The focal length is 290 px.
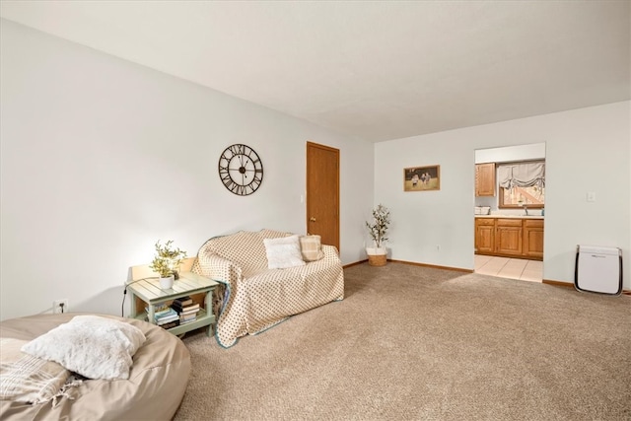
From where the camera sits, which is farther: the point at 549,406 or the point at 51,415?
the point at 549,406

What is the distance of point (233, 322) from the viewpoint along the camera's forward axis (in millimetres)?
2535

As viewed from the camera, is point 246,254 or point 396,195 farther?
point 396,195

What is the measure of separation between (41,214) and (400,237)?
204 inches

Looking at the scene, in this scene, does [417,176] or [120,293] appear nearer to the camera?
[120,293]

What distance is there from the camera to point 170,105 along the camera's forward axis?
2.92 metres

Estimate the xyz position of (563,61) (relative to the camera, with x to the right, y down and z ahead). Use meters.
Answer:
(2.24, -1.35, 2.62)

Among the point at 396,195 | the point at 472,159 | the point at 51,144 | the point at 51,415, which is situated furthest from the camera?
the point at 396,195

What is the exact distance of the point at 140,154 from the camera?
2.71m

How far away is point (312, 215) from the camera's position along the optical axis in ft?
15.1

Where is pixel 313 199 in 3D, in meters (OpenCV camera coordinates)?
(-0.04, -0.17, 4.63)

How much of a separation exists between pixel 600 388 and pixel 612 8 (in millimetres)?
2464

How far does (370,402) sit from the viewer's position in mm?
1716

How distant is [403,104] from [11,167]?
385 centimetres

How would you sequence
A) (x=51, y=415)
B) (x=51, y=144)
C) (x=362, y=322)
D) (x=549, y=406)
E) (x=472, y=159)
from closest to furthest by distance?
(x=51, y=415) < (x=549, y=406) < (x=51, y=144) < (x=362, y=322) < (x=472, y=159)

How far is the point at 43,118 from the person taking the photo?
2.22 m

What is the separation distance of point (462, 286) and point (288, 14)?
3.93m

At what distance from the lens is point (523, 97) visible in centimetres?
349

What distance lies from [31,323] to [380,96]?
3.73m

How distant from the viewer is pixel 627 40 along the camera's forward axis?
7.52ft

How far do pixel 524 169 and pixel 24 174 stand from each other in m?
8.09

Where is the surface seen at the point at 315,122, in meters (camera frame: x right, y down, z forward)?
(-0.01, -1.38, 4.56)

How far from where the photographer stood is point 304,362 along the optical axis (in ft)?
7.08
